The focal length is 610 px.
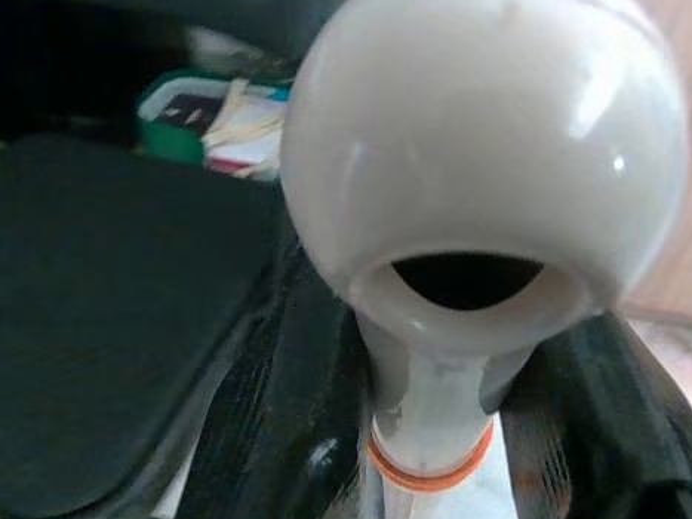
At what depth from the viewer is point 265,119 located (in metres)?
0.951

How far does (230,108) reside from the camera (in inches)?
38.26

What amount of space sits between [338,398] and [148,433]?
405mm

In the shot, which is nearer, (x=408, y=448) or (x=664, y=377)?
(x=664, y=377)

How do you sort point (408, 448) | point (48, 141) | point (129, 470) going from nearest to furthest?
point (408, 448) → point (129, 470) → point (48, 141)

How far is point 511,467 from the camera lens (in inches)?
3.35

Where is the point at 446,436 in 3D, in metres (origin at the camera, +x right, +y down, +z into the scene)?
(0.015, 0.027, 0.092)

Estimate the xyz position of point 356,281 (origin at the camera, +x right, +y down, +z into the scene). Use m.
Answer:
(0.001, 0.002, 0.059)

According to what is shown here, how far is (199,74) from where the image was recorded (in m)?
1.029

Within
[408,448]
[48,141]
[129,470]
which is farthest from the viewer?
[48,141]

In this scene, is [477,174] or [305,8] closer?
[477,174]

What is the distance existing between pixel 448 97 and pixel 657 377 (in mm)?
38

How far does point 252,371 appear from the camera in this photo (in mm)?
66

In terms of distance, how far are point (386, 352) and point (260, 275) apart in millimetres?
457

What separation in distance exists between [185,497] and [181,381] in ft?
1.360

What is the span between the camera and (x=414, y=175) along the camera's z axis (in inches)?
2.24

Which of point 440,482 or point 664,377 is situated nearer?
point 664,377

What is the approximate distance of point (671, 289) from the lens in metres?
0.828

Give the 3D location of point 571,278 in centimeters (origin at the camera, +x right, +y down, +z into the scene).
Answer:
(2.2, 0.2, 5.9)

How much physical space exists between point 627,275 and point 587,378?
0.013 meters

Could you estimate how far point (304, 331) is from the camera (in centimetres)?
6.9

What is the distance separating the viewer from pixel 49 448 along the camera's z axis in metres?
0.427

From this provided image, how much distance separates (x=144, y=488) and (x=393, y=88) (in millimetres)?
423
